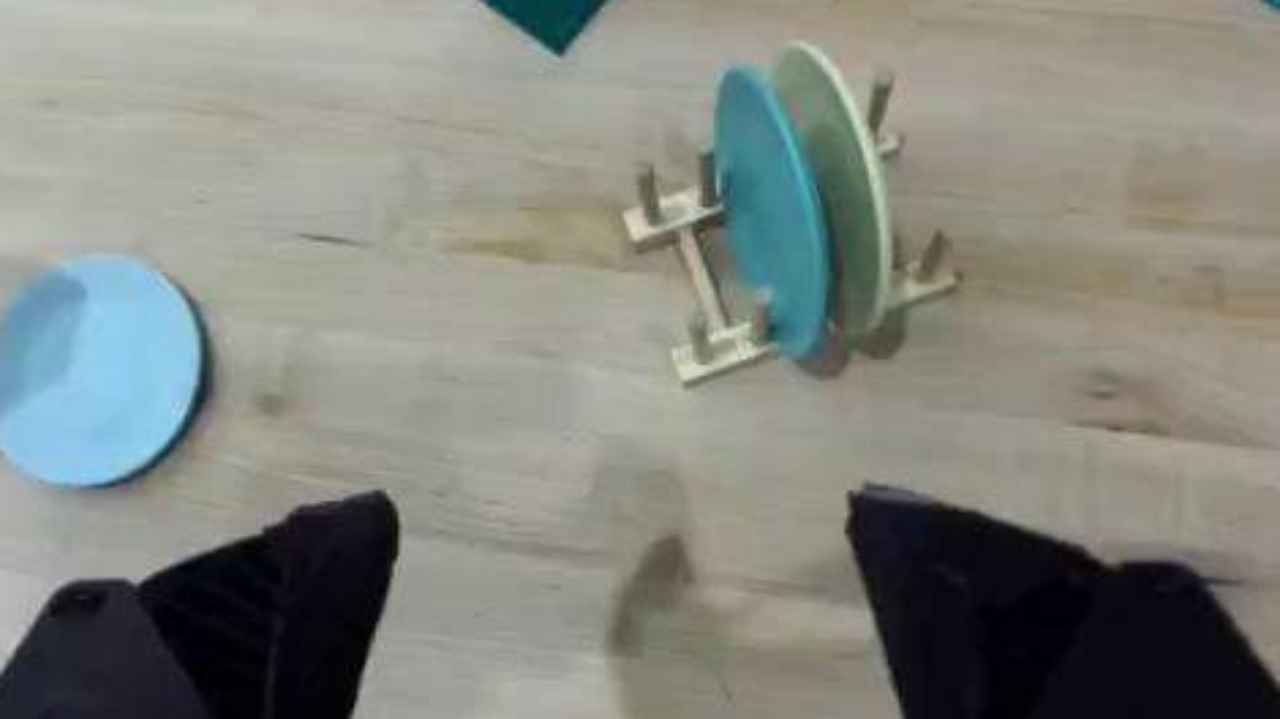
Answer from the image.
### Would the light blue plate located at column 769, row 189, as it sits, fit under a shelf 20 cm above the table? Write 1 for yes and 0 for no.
1

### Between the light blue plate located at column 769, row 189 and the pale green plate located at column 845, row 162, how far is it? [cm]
3.4 cm

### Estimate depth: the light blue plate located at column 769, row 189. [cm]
37.5 cm

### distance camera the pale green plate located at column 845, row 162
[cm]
35.0 cm

